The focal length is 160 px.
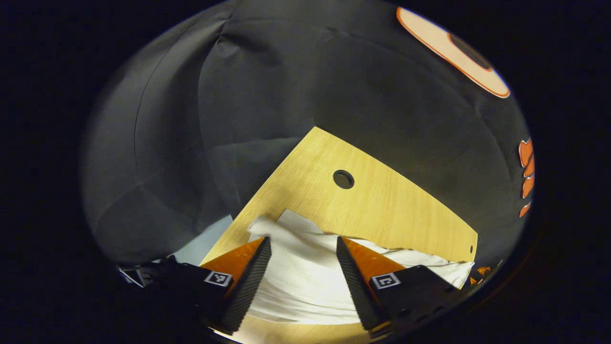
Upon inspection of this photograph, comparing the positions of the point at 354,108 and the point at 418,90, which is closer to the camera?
the point at 418,90

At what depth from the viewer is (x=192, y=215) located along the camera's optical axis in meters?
0.559

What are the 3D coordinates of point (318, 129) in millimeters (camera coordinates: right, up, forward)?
(50, 191, 537)

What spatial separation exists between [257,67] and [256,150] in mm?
306

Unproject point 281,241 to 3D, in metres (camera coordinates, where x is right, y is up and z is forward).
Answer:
(-0.042, -0.134, 0.248)

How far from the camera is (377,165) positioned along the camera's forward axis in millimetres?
483

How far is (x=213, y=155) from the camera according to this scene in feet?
1.452

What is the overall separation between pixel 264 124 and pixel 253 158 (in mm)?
147

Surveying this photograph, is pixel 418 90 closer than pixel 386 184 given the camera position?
Yes

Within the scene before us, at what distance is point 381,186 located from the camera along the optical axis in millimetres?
427

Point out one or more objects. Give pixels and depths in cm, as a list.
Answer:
- light wooden table [382,210]: 37.1 cm
- trousers [305,276]: 21.6 cm

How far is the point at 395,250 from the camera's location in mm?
291

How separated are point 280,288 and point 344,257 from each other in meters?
0.181

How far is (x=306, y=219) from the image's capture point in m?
0.296

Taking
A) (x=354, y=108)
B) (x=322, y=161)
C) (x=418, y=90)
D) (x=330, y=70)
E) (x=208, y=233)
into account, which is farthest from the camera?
(x=208, y=233)

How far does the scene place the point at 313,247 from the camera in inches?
9.81

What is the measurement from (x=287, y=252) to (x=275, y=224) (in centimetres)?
6.2

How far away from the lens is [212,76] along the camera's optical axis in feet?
0.773
